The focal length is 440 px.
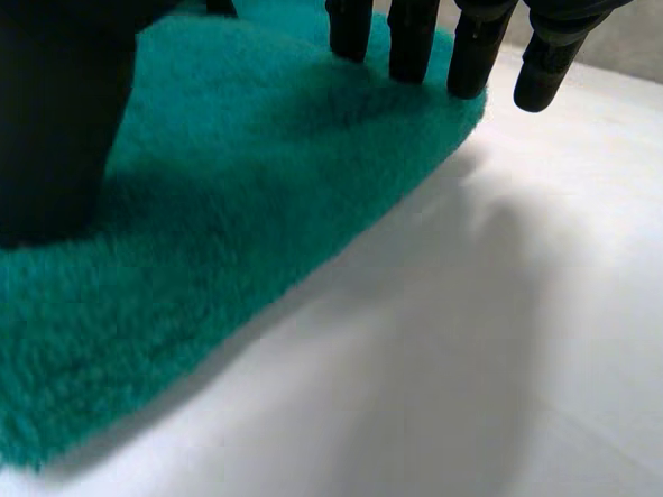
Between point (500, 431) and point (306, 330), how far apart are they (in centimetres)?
5.6

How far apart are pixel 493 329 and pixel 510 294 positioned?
2.0cm

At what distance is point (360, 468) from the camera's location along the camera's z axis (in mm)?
98

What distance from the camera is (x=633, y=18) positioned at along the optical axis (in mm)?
495

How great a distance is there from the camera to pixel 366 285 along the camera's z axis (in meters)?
0.14

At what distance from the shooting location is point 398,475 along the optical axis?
0.10 meters

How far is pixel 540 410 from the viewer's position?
0.366 feet

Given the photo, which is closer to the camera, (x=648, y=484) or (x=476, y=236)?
(x=648, y=484)

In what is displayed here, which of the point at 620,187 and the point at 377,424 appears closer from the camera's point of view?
the point at 377,424

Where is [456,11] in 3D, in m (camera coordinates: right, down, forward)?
(0.177, -0.337, 0.623)

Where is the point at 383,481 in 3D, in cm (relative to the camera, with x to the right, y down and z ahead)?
(1.1, 5.0, 9.4)

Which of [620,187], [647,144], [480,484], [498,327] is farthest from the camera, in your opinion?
[647,144]

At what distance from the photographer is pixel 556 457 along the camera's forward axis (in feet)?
0.33

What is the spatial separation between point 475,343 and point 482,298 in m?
0.02

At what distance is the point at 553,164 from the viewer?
9.64 inches

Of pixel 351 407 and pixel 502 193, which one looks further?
pixel 502 193

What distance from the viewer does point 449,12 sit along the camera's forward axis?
2.073ft

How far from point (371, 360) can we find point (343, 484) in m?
0.03

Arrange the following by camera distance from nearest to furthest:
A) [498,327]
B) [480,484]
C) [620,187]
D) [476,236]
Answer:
[480,484]
[498,327]
[476,236]
[620,187]

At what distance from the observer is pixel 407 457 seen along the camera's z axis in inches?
3.88

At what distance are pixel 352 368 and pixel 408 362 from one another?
1.6cm

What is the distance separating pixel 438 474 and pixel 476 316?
0.178 feet

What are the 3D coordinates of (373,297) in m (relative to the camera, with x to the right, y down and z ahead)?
(0.013, 0.016, 0.140)
